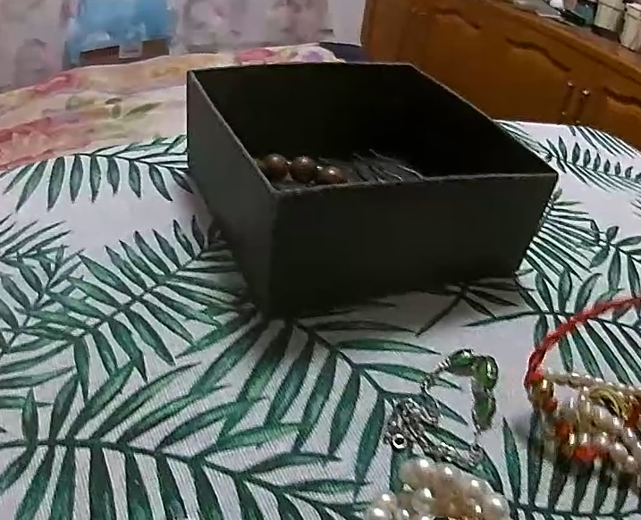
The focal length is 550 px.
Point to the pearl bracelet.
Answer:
[420,504]

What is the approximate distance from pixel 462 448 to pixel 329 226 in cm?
8.7

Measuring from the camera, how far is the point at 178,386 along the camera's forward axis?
0.583 ft

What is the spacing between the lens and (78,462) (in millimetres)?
149

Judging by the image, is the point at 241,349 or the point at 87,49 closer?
the point at 241,349

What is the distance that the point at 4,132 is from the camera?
1.00 metres

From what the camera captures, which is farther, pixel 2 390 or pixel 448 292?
pixel 448 292

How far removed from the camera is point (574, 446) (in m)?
0.17

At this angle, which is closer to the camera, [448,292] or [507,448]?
[507,448]

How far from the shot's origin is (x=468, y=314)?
0.740 feet

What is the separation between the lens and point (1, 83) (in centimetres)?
170.3

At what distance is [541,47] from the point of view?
1.44 metres

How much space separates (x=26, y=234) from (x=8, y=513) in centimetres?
14.5

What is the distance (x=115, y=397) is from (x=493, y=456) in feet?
0.42

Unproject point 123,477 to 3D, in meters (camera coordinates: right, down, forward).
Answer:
(-0.059, 0.063, 0.148)

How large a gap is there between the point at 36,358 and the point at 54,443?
4.0cm

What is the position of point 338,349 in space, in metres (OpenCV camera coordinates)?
(0.007, 0.033, 0.199)

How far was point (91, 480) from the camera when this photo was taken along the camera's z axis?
0.14 metres
